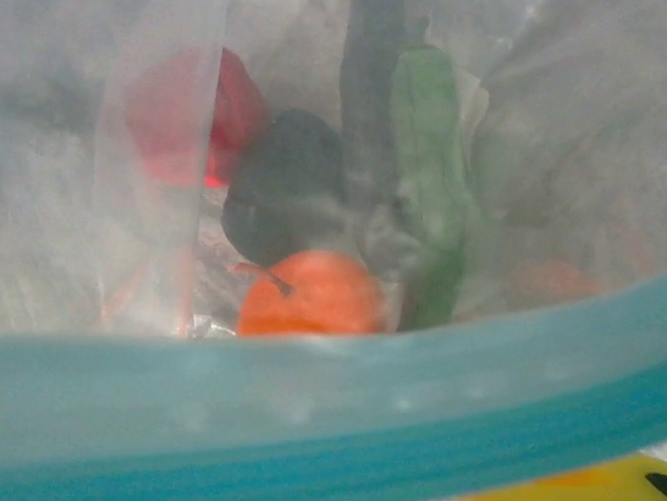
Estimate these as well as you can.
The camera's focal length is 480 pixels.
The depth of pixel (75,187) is 0.354 m.
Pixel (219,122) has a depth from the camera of 0.274 m.
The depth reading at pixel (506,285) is 0.210 m.
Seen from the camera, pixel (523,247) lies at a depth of 0.206 m.
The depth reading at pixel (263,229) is 0.258 m.
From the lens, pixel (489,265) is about 0.213 m away.
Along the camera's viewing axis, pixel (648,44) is 0.182 m out.
